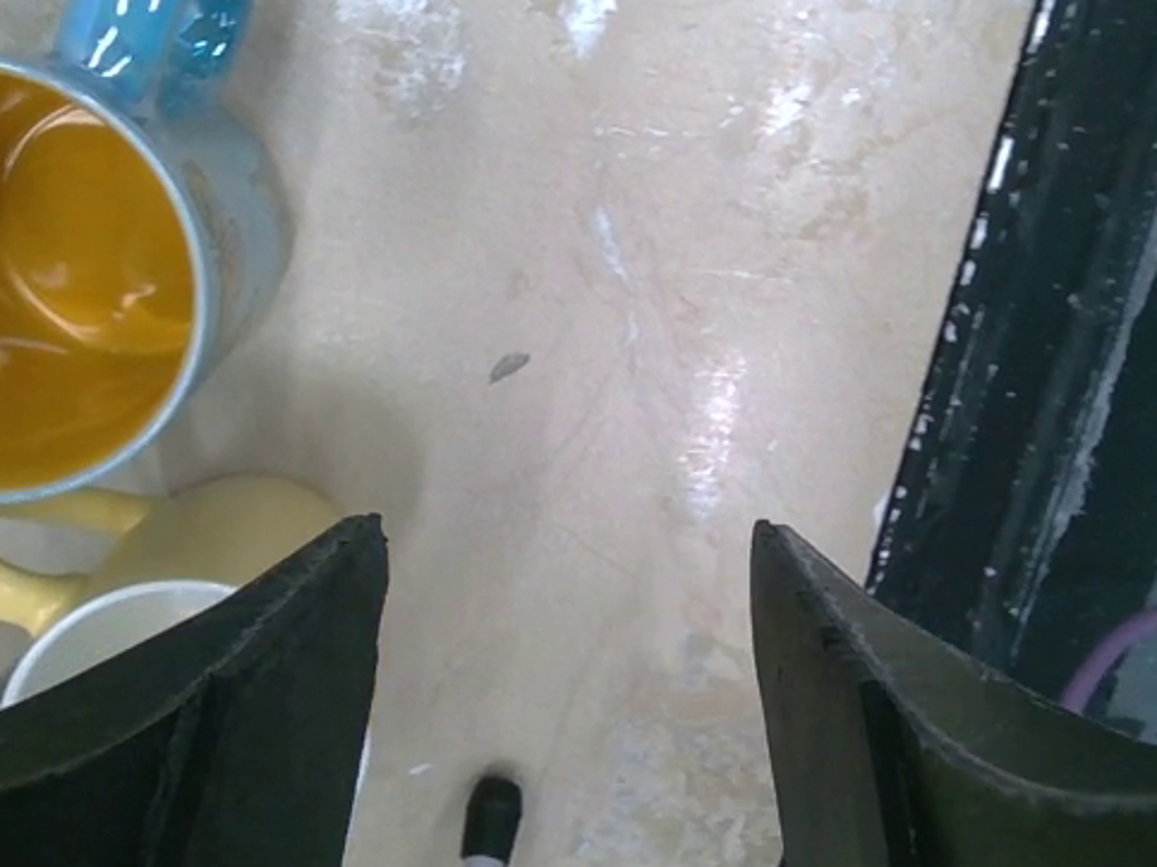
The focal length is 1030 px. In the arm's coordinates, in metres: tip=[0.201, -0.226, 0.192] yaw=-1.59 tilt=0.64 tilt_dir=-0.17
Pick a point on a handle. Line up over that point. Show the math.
Handle: at (152, 29)
Where the gripper would land: (523, 331)
Gap right in the picture ≈ -0.075 m
Gap up in the picture ≈ 0.078 m
Picture right, in the arm's axes = (cos(yaw), sin(yaw)) = (cos(-1.59), sin(-1.59)) = (-0.019, -1.000)
Picture up, in the arm's axes = (-sin(yaw), cos(yaw)) = (1.000, -0.019)
Move = gap right · picture right + gap up · picture up = -0.075 · (-0.019, -1.000) + 0.078 · (1.000, -0.019) = (0.079, 0.074) m
Goal = tip + move = (0.201, -0.226) + (0.079, 0.074) = (0.280, -0.152) m
Distance to move = √(0.079² + 0.074²) = 0.108 m
Lined up already (within 0.02 m)? 0.108 ≥ 0.02, so no
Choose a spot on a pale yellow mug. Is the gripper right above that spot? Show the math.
Pale yellow mug: at (207, 535)
Where the gripper would land: (523, 331)
Gap right in the picture ≈ -0.080 m
Gap up in the picture ≈ -0.037 m
Picture right, in the arm's axes = (cos(yaw), sin(yaw)) = (cos(-1.59), sin(-1.59)) = (-0.019, -1.000)
Picture up, in the arm's axes = (-sin(yaw), cos(yaw)) = (1.000, -0.019)
Move = gap right · picture right + gap up · picture up = -0.080 · (-0.019, -1.000) + (-0.037) · (1.000, -0.019) = (-0.035, 0.081) m
Goal = tip + move = (0.201, -0.226) + (-0.035, 0.081) = (0.166, -0.145) m
Distance to move = √((-0.035)² + 0.081²) = 0.088 m
Lined up (within 0.02 m)? 0.088 ≥ 0.02, so no
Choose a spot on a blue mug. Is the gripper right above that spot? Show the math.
Blue mug: at (3, 233)
Where the gripper would land: (523, 331)
Gap right in the picture ≈ -0.143 m
Gap up in the picture ≈ 0.032 m
Picture right, in the arm's axes = (cos(yaw), sin(yaw)) = (cos(-1.59), sin(-1.59)) = (-0.019, -1.000)
Picture up, in the arm's axes = (-sin(yaw), cos(yaw)) = (1.000, -0.019)
Move = gap right · picture right + gap up · picture up = -0.143 · (-0.019, -1.000) + 0.032 · (1.000, -0.019) = (0.035, 0.142) m
Goal = tip + move = (0.201, -0.226) + (0.035, 0.142) = (0.236, -0.084) m
Distance to move = √(0.035² + 0.142²) = 0.146 m
Lined up (within 0.02 m)? 0.146 ≥ 0.02, so no
